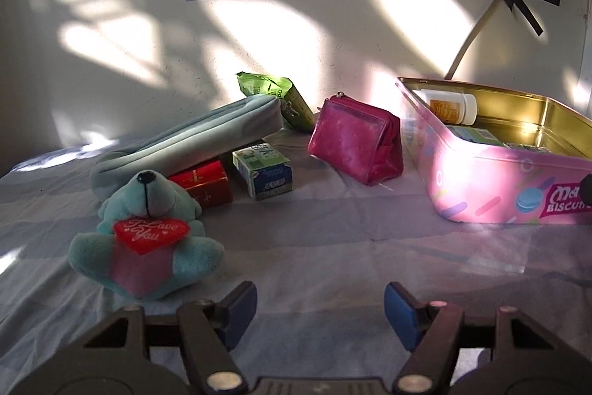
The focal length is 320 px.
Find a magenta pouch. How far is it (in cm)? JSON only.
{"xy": [357, 147], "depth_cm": 30.6}
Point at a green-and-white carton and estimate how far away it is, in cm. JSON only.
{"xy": [265, 170], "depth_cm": 28.0}
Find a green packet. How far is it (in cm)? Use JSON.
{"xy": [300, 110], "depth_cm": 39.4}
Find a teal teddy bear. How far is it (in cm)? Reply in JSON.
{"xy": [147, 233], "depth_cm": 17.4}
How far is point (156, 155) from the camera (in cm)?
27.1
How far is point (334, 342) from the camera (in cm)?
17.3
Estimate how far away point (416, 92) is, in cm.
46.4
